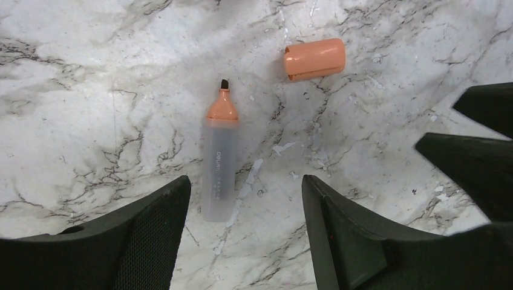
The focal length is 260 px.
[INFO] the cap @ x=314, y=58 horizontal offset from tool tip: right: 4 cm
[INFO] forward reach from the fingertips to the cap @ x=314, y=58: 7 cm
